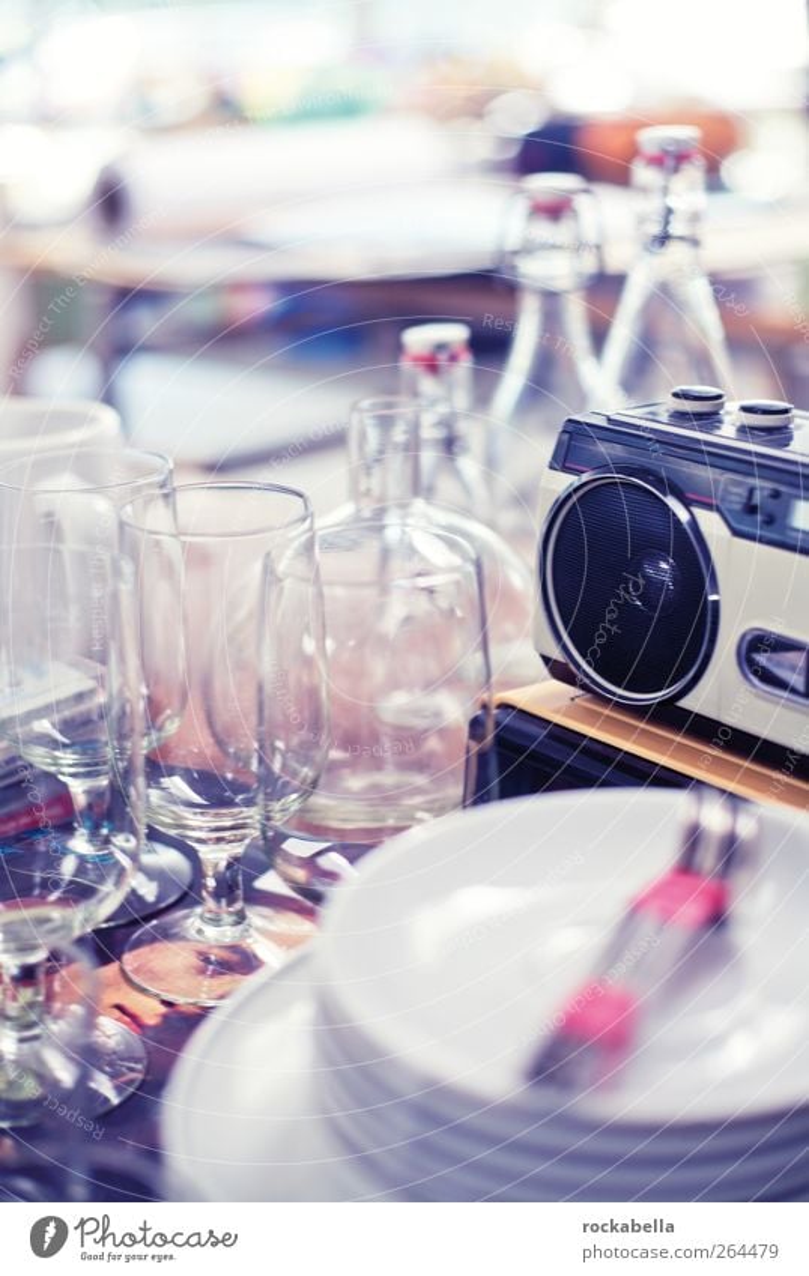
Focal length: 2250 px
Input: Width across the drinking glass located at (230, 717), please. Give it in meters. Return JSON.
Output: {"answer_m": 0.06}
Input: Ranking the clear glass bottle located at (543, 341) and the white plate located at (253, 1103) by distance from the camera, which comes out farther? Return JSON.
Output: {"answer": "clear glass bottle"}
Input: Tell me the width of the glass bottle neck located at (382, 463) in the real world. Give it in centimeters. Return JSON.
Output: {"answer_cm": 3}
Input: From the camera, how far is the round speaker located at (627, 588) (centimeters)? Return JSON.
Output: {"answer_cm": 82}
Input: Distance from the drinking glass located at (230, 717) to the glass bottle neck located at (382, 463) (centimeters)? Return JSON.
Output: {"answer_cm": 22}
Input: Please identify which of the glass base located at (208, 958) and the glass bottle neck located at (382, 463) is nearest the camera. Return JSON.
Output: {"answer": "glass base"}
